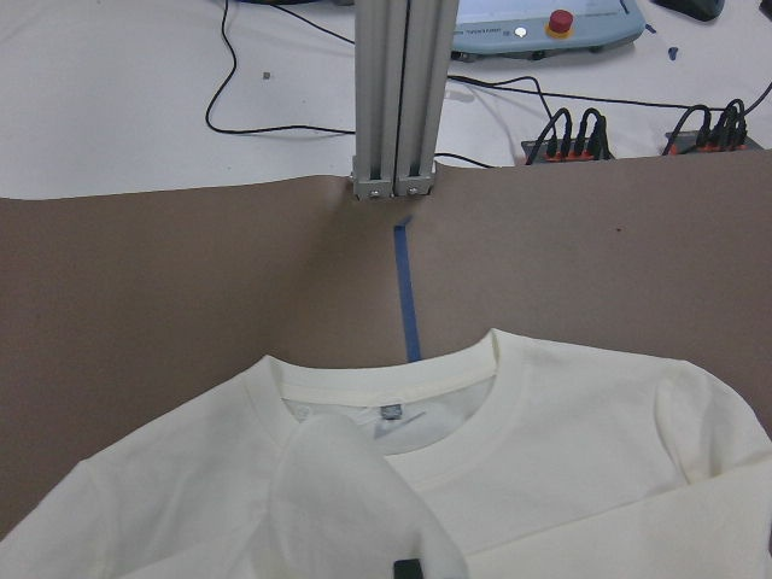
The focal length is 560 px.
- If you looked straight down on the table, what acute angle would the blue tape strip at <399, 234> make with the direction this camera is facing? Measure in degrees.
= 4
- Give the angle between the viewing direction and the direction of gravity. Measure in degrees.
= 30
